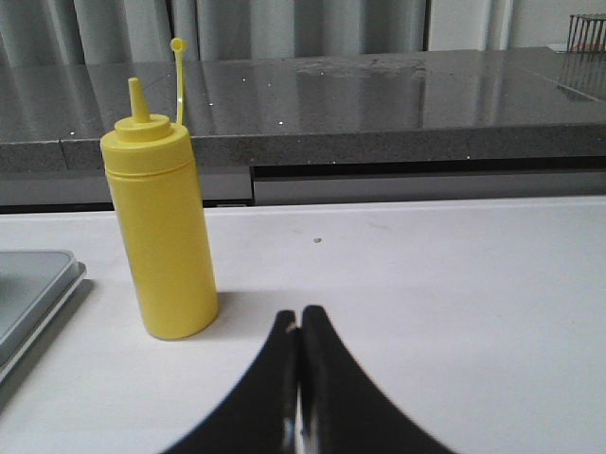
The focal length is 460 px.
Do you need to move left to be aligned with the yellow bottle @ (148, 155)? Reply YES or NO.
YES
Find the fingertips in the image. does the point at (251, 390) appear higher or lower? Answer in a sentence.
In the image, the point at (251, 390) appears lower than the fingertips.
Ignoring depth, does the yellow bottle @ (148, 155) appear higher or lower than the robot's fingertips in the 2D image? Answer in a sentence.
The yellow bottle @ (148, 155) is higher in the 2D image.
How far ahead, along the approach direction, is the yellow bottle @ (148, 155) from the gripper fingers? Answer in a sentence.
Along the tool axis, the yellow bottle @ (148, 155) sits beyond the tool tip by 199 millimeters.
